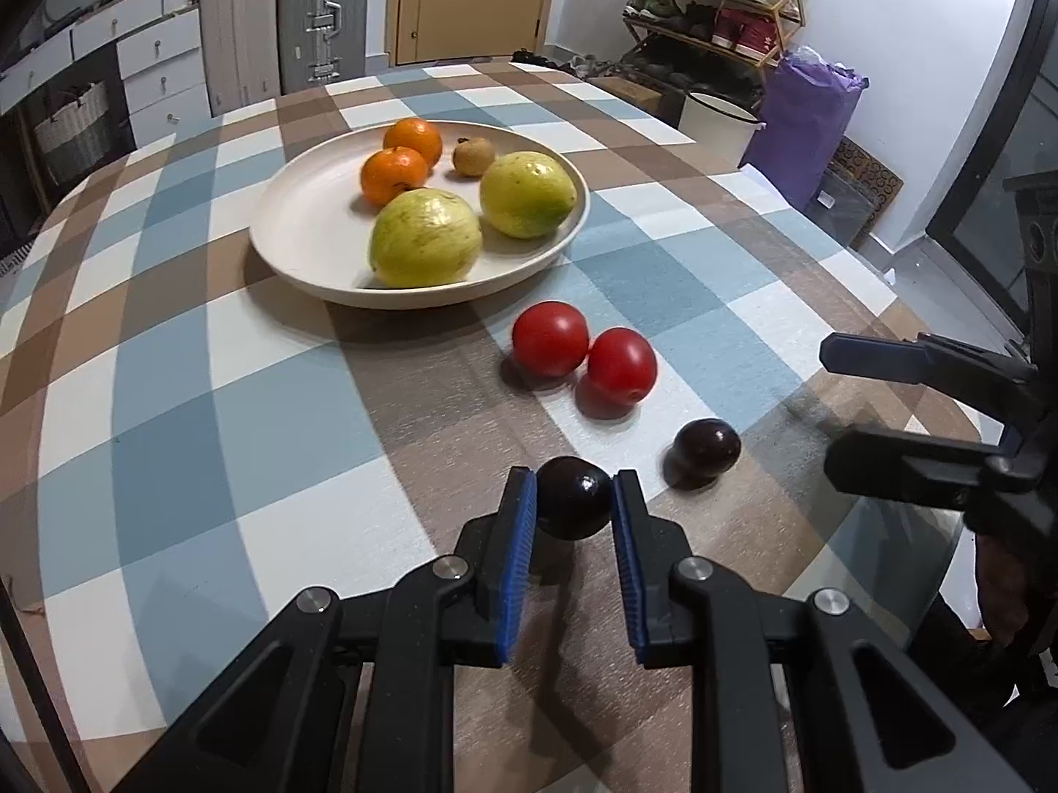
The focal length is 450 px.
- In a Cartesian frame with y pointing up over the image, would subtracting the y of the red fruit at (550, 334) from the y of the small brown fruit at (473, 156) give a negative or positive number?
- Positive.
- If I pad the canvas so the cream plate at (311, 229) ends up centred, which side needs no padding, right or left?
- Right.
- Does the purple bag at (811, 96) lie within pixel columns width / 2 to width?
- Yes.
